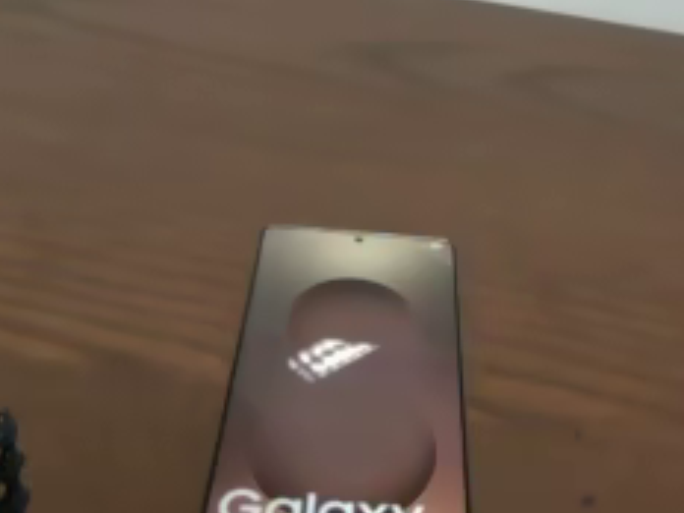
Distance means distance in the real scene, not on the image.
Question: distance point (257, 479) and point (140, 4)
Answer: About 33.2 cm.

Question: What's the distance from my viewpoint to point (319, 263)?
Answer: About 36.3 cm.

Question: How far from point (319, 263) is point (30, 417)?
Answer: About 11.0 cm.

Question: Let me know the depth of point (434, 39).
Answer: About 54.3 cm.

